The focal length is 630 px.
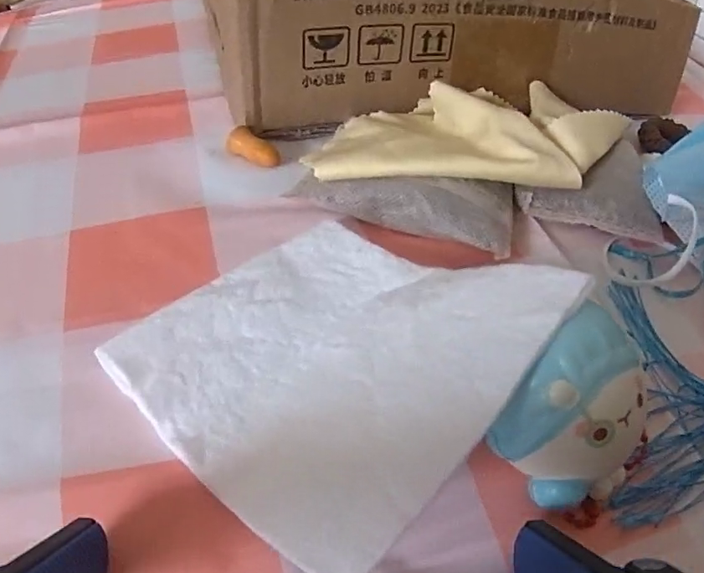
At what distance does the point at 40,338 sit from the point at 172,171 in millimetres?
102

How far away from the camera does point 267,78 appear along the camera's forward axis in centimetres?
25.8

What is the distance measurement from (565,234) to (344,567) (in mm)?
174

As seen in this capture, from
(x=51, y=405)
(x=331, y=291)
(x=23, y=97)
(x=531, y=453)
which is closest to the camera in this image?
(x=531, y=453)

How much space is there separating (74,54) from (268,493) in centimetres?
33.7

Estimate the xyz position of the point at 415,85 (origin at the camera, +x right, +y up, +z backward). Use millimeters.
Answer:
(30, 94, -281)

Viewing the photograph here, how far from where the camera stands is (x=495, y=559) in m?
0.144

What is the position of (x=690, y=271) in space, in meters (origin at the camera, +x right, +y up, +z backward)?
(0.142, 0.010, -0.235)

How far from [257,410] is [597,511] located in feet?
0.322

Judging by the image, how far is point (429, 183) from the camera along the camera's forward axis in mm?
230

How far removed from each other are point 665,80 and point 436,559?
0.302 meters

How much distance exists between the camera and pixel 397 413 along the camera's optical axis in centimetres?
14.1

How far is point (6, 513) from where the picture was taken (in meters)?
0.142

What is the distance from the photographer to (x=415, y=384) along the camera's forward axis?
146 millimetres

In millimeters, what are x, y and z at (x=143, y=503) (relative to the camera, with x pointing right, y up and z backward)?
(-55, -56, -150)

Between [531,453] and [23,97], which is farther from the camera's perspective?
[23,97]

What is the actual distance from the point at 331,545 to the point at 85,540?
0.180ft

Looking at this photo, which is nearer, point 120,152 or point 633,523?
point 633,523

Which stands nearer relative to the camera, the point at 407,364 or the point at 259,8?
the point at 407,364

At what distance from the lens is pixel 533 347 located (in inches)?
5.48

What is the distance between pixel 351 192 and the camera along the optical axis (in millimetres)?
233

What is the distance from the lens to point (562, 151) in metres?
0.250

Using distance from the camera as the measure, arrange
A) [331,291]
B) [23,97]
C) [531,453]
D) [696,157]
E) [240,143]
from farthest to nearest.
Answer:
[23,97] → [240,143] → [696,157] → [331,291] → [531,453]
